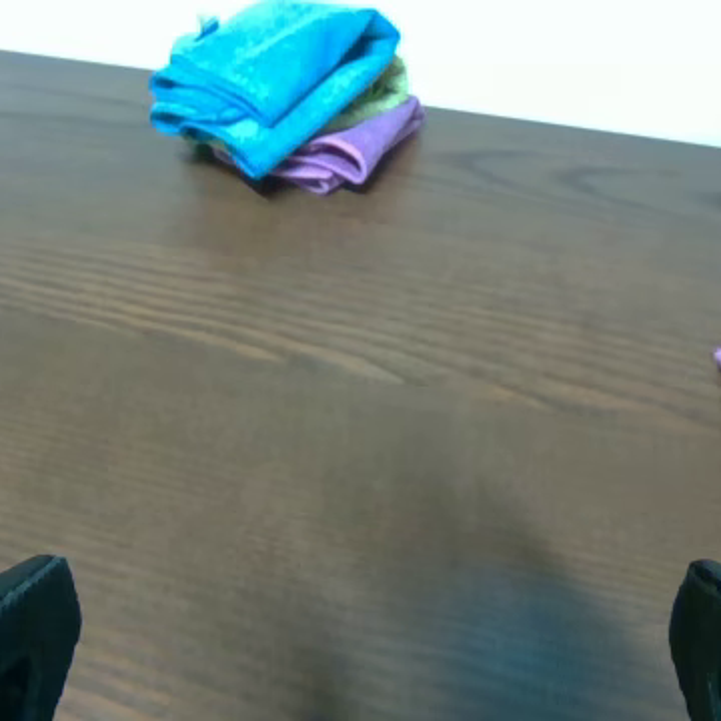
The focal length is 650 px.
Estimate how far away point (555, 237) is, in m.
0.436
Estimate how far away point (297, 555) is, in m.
0.255
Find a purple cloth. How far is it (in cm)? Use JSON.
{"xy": [339, 157], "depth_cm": 44.0}
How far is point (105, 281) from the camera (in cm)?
37.3
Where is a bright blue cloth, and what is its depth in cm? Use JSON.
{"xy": [259, 79], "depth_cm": 39.1}
